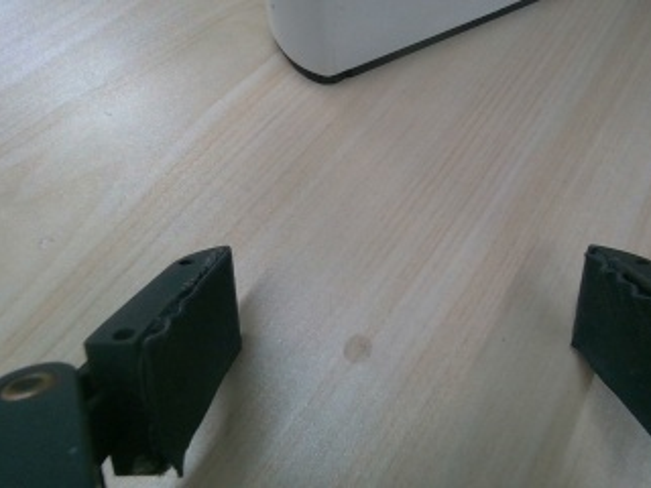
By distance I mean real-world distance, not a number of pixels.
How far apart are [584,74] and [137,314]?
152 mm

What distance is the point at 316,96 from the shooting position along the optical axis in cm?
14.0

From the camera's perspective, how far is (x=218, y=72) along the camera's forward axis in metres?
0.148

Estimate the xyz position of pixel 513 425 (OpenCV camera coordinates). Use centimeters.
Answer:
(4.0, 3.9, 9.0)

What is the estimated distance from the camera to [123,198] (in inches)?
4.94

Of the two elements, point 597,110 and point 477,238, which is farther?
point 597,110

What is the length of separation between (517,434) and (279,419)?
0.050 m

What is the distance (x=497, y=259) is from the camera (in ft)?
0.356

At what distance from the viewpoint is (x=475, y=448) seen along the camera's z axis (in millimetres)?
88

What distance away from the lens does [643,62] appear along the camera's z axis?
0.466ft

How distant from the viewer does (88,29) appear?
0.535 ft

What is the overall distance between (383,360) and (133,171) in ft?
0.287

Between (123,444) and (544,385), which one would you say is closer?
(123,444)

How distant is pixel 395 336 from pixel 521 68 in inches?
4.11

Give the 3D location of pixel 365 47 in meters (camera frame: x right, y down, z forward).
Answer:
(0.013, -0.061, 0.136)

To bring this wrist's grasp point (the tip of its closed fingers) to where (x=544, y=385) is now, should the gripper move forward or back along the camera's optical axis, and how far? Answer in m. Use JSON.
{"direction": "back", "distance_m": 0.019}

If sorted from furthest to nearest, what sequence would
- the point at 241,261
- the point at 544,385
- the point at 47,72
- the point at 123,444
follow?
the point at 47,72 → the point at 241,261 → the point at 544,385 → the point at 123,444

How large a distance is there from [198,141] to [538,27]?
126mm

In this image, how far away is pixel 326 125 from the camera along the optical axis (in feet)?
0.440

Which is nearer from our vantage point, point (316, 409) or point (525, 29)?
point (316, 409)

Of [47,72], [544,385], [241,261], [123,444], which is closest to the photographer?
[123,444]

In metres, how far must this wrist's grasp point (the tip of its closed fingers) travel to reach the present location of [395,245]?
0.007

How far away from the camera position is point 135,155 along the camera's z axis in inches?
5.21

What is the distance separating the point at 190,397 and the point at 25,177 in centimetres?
9.5

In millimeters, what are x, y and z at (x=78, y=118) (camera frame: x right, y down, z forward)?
(-75, -38, 141)

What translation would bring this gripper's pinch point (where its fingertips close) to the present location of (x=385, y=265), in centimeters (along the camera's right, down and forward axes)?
(-0.5, -0.2, -0.2)

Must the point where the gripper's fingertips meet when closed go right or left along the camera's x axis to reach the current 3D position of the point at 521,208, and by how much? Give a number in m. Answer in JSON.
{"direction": "right", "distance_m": 0.034}
